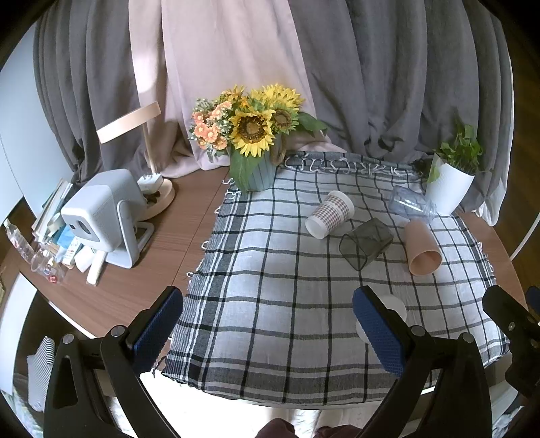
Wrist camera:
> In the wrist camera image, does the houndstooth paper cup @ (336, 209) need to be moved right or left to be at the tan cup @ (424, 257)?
right
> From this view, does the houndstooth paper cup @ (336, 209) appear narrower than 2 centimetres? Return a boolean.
False
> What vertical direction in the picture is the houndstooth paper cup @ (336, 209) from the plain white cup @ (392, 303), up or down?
up
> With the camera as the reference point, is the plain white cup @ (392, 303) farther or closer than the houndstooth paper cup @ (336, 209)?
closer
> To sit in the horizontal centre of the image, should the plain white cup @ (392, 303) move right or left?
left
